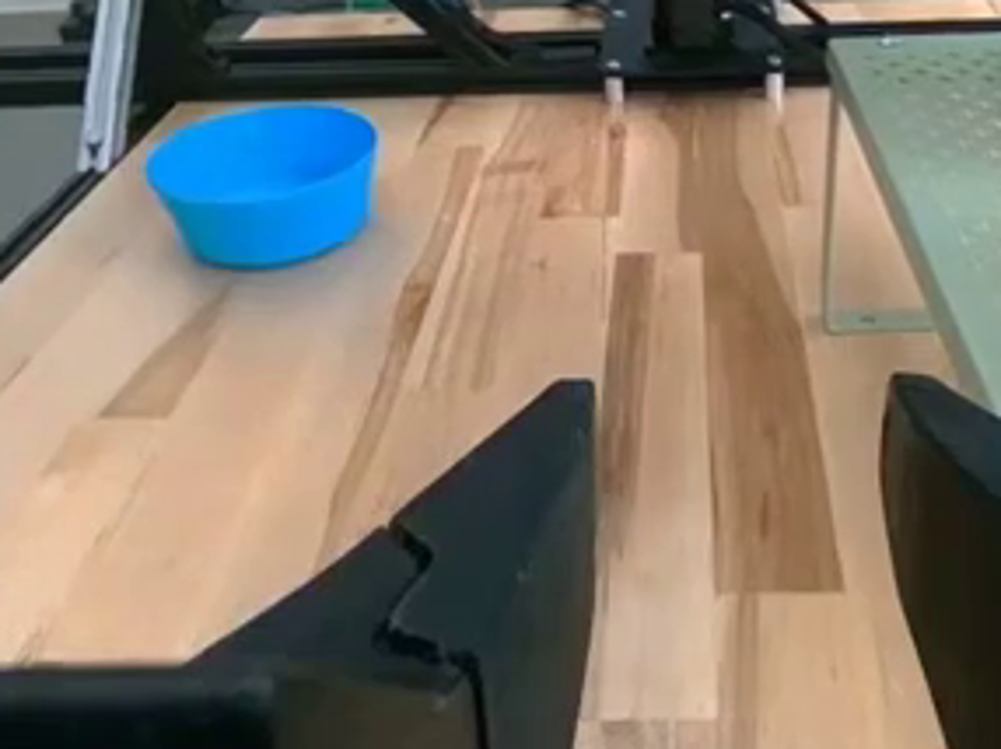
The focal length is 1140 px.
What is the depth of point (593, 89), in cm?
78.1
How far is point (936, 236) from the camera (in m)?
0.314
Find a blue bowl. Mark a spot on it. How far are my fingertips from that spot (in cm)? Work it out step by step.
Where the fingertips would meet: pixel (756, 428), depth ≈ 10.9 cm
Blue bowl: pixel (246, 229), depth ≈ 56.3 cm
Ahead = object depth - fingertip depth = 56.3 - 10.9 = 45.4 cm
Right of the fingertips ≈ -20.9 cm
Down from the fingertips ≈ -2.1 cm
Straight-line distance = √(ahead² + right² + down²) = √(45.4² + (-20.9)² + (-2.1)²) = 50.0 cm
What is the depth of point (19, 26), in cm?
347.1
